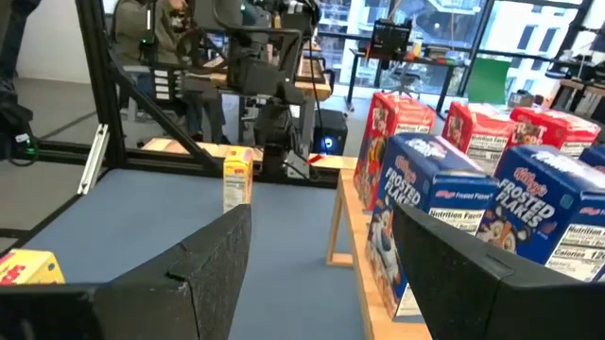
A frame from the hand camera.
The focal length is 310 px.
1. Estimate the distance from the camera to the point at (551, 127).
Somewhere near 0.326 meters.
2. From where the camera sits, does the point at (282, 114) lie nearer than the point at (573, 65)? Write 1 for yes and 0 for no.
1
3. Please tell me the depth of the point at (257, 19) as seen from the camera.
Looks like 0.429 meters.
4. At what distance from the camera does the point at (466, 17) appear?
The point at (466, 17) sits about 4.239 meters away.
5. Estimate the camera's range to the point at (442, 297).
I'd say 0.077 meters.
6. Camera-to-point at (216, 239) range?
Looks like 0.076 meters.
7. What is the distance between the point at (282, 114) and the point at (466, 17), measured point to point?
4.735 meters
